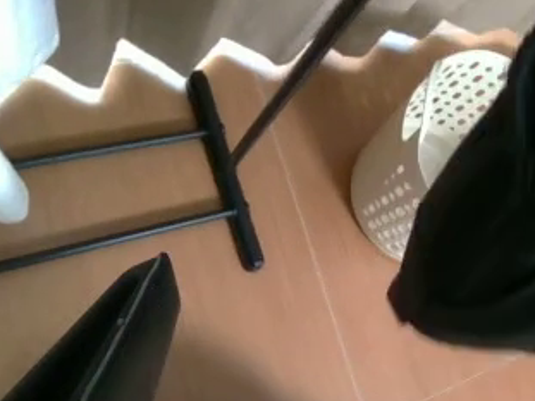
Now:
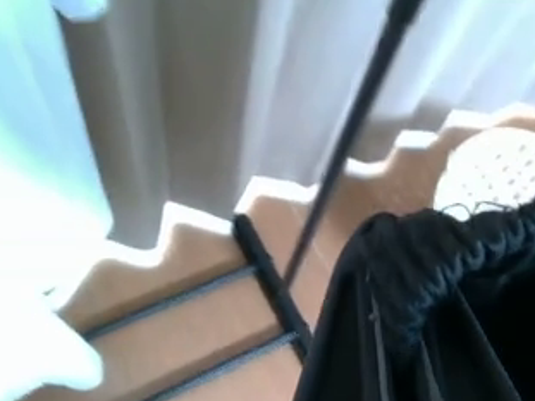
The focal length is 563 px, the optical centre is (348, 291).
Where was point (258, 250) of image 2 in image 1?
[211, 116]
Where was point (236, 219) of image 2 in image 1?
[193, 76]
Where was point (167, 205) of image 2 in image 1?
[121, 43]
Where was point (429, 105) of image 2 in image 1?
[423, 9]
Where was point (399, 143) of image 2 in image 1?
[383, 42]
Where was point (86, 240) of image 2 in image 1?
[28, 58]
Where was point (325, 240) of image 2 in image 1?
[287, 127]
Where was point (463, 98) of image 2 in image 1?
[456, 11]
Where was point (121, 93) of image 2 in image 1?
out of view
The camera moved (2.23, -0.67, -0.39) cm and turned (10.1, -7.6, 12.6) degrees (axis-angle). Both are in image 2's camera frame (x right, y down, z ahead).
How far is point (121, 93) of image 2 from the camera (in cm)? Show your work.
Same point in image 1: out of view, so can't triangulate
Depth by eye ≈ 65.8 cm
